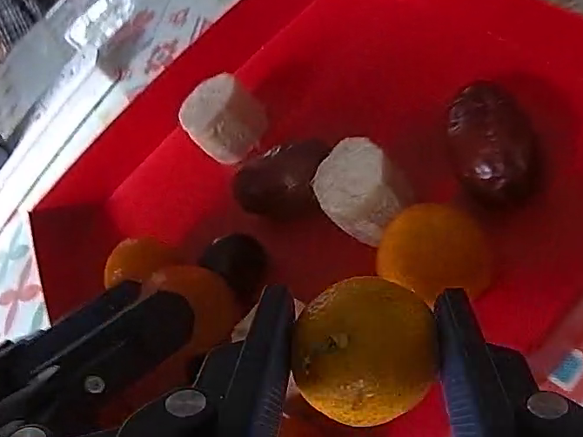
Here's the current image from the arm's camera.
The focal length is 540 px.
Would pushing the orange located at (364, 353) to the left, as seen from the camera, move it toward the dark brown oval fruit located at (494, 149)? No.
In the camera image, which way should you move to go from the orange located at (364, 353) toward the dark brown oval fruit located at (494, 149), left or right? Right.
